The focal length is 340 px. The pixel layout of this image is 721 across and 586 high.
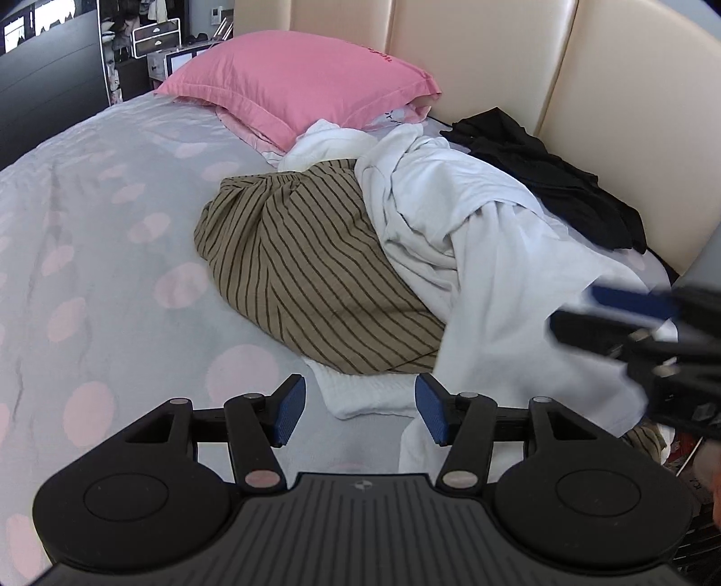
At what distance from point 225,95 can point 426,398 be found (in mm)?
826

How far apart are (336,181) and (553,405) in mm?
349

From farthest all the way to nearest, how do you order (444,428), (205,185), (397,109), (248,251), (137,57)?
(137,57), (397,109), (205,185), (248,251), (444,428)

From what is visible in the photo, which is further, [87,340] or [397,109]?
[397,109]

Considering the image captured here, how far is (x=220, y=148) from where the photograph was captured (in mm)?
588

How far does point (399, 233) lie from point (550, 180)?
16.85 inches

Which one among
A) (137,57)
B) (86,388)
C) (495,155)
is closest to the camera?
(86,388)

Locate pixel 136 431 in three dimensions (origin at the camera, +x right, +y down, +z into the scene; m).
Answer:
(-0.062, 0.034, 0.074)

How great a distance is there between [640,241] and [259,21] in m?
1.433

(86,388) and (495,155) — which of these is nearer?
(86,388)

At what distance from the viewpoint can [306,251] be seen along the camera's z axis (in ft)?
1.115

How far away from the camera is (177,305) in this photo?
13.30 inches

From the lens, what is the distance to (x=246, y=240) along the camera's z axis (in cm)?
37.1

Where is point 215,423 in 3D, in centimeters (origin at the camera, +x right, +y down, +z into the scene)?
(-4.4, 3.4, 9.0)

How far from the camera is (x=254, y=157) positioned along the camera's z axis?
567 mm

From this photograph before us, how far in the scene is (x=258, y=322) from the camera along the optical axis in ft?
1.057

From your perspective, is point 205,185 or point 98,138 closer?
point 205,185

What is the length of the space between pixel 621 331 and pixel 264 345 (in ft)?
0.954

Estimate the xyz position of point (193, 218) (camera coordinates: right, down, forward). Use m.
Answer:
(-0.244, -0.128, 0.437)

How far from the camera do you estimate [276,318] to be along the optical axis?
320 mm

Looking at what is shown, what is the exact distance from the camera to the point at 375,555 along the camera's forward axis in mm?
44

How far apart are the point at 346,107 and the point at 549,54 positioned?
453 millimetres

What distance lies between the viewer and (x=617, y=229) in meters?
0.490
